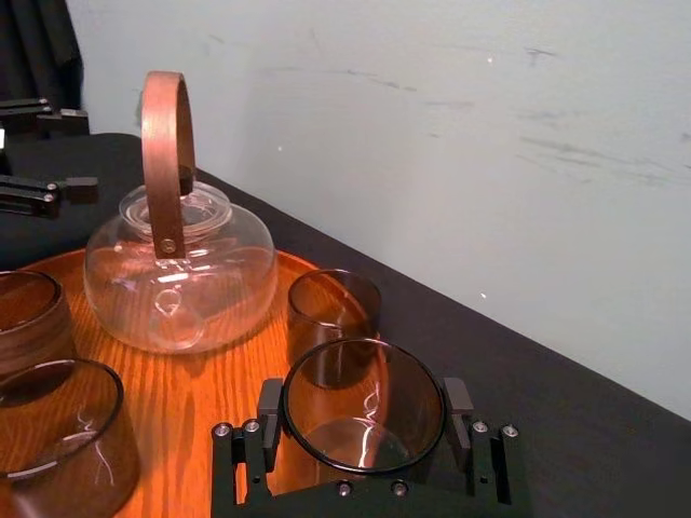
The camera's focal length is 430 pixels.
Can you tell if the point at (539, 55) is more than 20 cm away from the camera? Answer: yes
camera to the point at (512, 59) distance pls
[cm] Answer: 32.2 cm
what depth is the point at (222, 92) at
[cm] Answer: 57.0 cm
